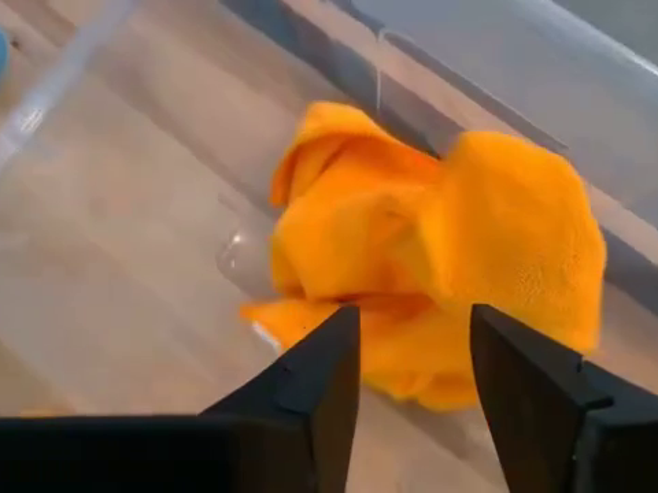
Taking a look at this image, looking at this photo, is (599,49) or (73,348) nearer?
(599,49)

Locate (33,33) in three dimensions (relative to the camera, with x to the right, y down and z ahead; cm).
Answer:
(-21.0, -15.3, 34.2)

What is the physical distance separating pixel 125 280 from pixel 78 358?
2.31 inches

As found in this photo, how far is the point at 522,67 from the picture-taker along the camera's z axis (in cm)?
27.0

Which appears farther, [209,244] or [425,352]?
[209,244]

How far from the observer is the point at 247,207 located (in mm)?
297

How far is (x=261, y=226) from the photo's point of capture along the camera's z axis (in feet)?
0.96

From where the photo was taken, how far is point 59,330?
312 mm

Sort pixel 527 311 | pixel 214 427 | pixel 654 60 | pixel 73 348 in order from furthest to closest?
1. pixel 73 348
2. pixel 654 60
3. pixel 527 311
4. pixel 214 427

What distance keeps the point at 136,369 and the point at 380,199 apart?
0.644 feet

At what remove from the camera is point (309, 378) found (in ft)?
0.23

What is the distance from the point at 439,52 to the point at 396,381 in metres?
0.21

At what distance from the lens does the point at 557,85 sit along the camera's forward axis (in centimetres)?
26.5

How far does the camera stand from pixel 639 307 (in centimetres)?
24.5

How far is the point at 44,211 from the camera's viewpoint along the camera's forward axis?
324 mm

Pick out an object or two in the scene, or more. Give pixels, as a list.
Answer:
- clear basket (111,233)

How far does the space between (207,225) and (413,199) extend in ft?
0.50

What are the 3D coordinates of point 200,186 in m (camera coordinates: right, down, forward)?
(-0.084, -0.039, 0.305)
